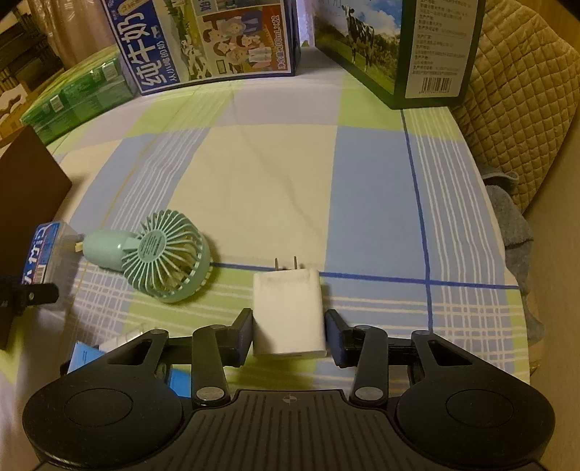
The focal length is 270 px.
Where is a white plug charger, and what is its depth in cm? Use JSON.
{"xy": [286, 308], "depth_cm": 13.7}
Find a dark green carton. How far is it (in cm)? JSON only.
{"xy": [417, 47], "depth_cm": 20.7}
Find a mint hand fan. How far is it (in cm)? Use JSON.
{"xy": [163, 257], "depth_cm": 16.6}
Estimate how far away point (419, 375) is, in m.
0.07
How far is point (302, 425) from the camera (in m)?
0.05
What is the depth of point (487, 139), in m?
0.42
